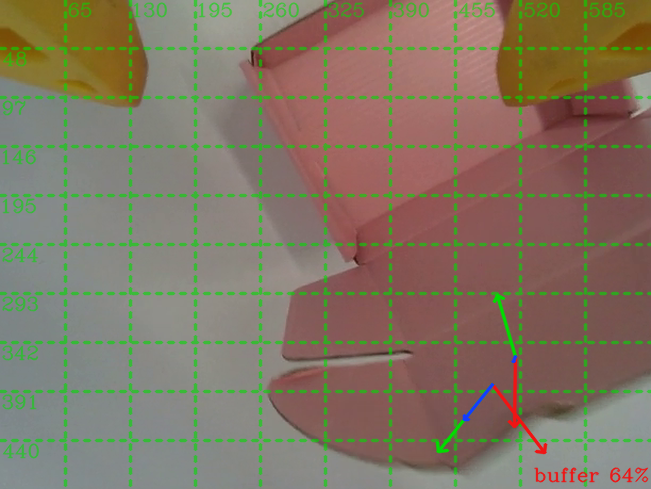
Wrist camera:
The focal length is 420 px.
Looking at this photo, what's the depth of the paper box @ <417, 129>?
0.228 m
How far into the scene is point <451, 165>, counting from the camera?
0.235 m
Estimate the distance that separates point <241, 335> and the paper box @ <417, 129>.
0.157 m
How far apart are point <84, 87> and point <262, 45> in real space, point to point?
0.146 m
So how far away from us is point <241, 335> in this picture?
0.251 m
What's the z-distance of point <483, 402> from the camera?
0.087 m
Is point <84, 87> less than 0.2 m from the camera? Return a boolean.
true
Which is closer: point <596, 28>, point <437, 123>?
point <596, 28>
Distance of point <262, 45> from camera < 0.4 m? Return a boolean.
true
